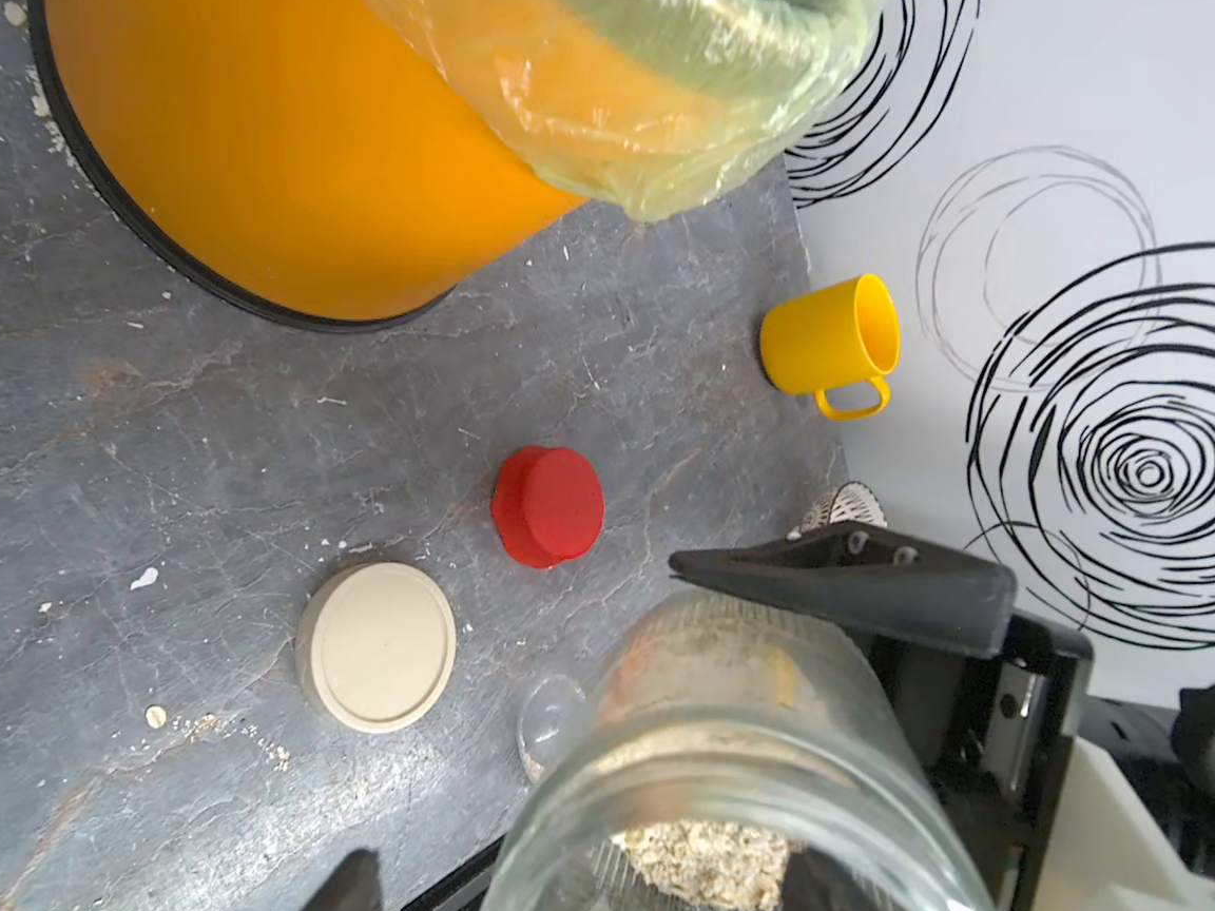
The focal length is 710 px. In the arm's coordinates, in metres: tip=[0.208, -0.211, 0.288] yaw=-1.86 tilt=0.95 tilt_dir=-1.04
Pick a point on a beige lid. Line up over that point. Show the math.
Beige lid: at (375, 640)
Where the gripper would land: (125, 683)
Gap right in the picture ≈ 0.103 m
Gap up in the picture ≈ 0.013 m
Picture right, in the arm's axes = (cos(yaw), sin(yaw)) = (cos(-1.86), sin(-1.86)) = (-0.285, -0.958)
Picture up, in the arm's axes = (-sin(yaw), cos(yaw)) = (0.958, -0.285)
Move = gap right · picture right + gap up · picture up = 0.103 · (-0.285, -0.958) + 0.013 · (0.958, -0.285) = (-0.017, -0.102) m
Goal = tip + move = (0.208, -0.211) + (-0.017, -0.102) = (0.191, -0.313) m
Distance to move = √((-0.017)² + (-0.102)²) = 0.103 m
Lined up already (within 0.02 m)? 0.103 ≥ 0.02, so no
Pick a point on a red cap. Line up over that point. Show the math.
Red cap: at (544, 496)
Where the gripper would land: (125, 683)
Gap right in the picture ≈ 0.199 m
Gap up in the picture ≈ 0.088 m
Picture right, in the arm's axes = (cos(yaw), sin(yaw)) = (cos(-1.86), sin(-1.86)) = (-0.285, -0.958)
Picture up, in the arm's axes = (-sin(yaw), cos(yaw)) = (0.958, -0.285)
Move = gap right · picture right + gap up · picture up = 0.199 · (-0.285, -0.958) + 0.088 · (0.958, -0.285) = (0.028, -0.216) m
Goal = tip + move = (0.208, -0.211) + (0.028, -0.216) = (0.236, -0.427) m
Distance to move = √(0.028² + (-0.216)²) = 0.218 m
Lined up already (within 0.02 m)? 0.218 ≥ 0.02, so no
